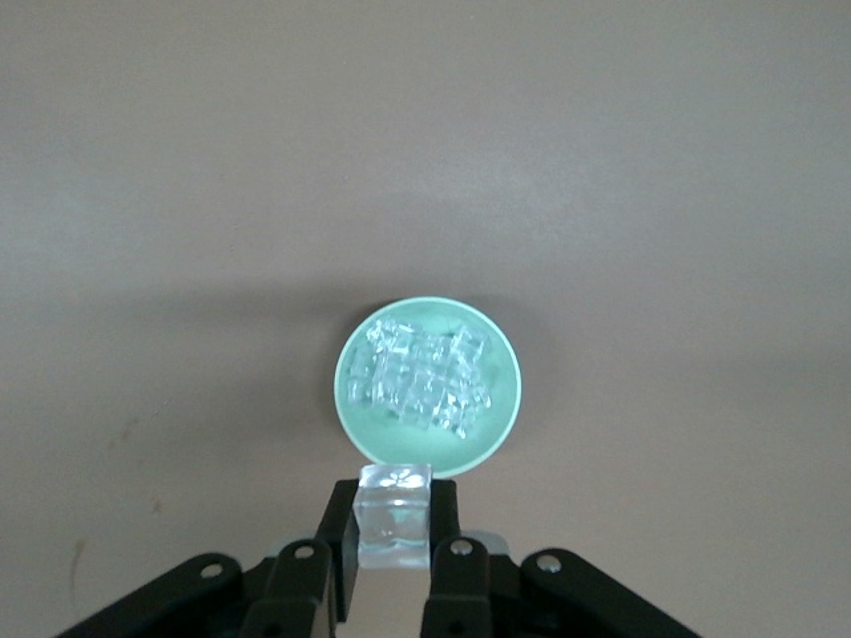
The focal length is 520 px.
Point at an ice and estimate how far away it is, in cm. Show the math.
Position in the image: (394, 492)
Endpoints: (392, 465), (392, 568)
Size in pixels = 568 - 465 = 103 px
Actual size ≈ 2.7 cm
Distance = focal length * actual size / size in pixels = 520 * 2.7 / 103 = 13.6 cm
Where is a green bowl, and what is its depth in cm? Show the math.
Position in the image: (376, 432)
Endpoints: (338, 362), (518, 407)
Size in pixels = sqrt((518 - 338)^2 + (407 - 362)^2) = 186 px
Actual size ≈ 13.5 cm
Distance = focal length * actual size / size in pixels = 520 * 13.5 / 186 = 37.7 cm
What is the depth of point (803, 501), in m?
0.445
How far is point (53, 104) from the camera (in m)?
0.389
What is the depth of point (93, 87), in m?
0.387
